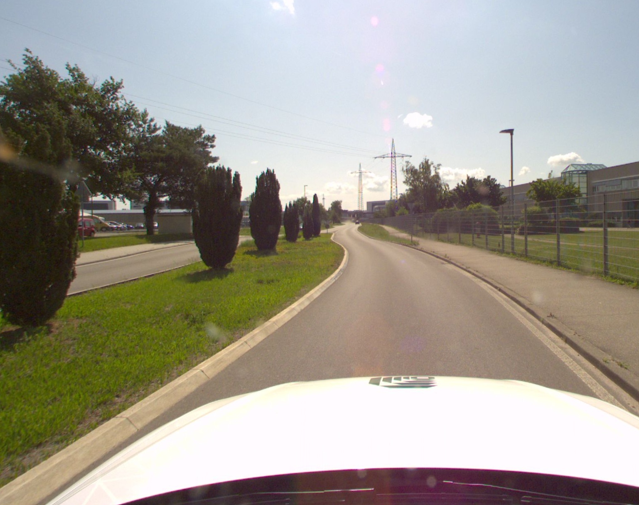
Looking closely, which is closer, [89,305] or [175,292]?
[89,305]

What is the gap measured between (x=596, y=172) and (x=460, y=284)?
71.9 meters

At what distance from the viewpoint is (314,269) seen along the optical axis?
12.8 m

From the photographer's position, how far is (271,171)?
65.9ft

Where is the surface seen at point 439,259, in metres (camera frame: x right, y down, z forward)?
(5.20, 0.32, 16.66)

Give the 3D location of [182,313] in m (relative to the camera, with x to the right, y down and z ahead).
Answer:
(-2.23, 0.99, 7.55)

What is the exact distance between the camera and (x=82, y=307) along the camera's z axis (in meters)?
8.17

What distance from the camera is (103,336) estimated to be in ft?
19.2

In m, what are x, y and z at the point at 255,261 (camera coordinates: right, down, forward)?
(-2.30, 0.31, 16.37)

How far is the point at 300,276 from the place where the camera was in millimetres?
11121

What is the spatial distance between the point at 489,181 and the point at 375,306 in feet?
204

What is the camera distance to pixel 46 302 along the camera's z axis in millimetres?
6479

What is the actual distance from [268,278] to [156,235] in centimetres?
2649

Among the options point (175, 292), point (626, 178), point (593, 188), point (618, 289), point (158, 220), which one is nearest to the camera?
point (618, 289)

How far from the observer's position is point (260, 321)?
6296mm

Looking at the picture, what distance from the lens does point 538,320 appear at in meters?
5.84

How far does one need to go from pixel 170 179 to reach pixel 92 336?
30.8 meters

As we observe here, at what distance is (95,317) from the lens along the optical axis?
23.2ft

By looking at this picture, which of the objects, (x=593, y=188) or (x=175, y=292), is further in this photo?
(x=593, y=188)

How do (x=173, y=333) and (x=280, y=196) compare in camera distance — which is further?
(x=280, y=196)

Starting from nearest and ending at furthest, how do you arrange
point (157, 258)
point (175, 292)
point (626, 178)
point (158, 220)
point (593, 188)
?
point (175, 292), point (157, 258), point (158, 220), point (626, 178), point (593, 188)

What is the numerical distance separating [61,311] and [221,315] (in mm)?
2171

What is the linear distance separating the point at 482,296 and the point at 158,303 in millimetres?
6298
